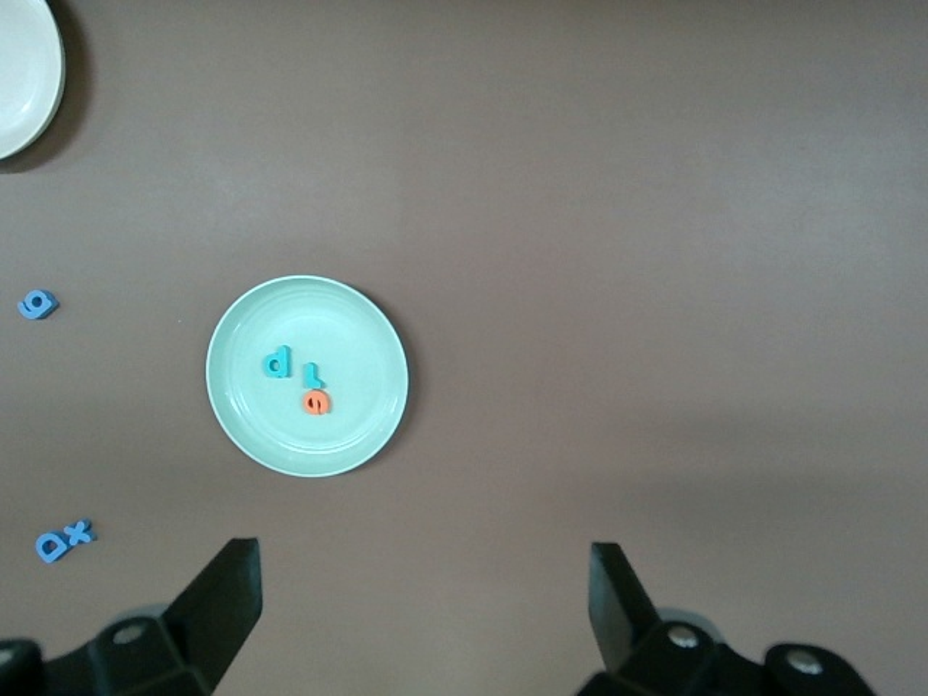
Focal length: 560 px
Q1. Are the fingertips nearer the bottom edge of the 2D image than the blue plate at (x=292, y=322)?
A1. Yes.

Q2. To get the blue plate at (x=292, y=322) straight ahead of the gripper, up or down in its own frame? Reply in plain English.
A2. In the tool frame, pointing straight at the blue plate at (x=292, y=322) requires the gripper to move up.

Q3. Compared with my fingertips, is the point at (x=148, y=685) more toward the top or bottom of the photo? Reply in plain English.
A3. The point at (x=148, y=685) is nearer the bottom of the photo than the fingertips.

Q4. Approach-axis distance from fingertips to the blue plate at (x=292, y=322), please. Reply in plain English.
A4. In the pointing direction, the distance still to close between the jaws and the blue plate at (x=292, y=322) is 402 millimetres.

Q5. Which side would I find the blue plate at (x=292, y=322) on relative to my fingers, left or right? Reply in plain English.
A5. For alignment with the blue plate at (x=292, y=322), the direction of travel is left.

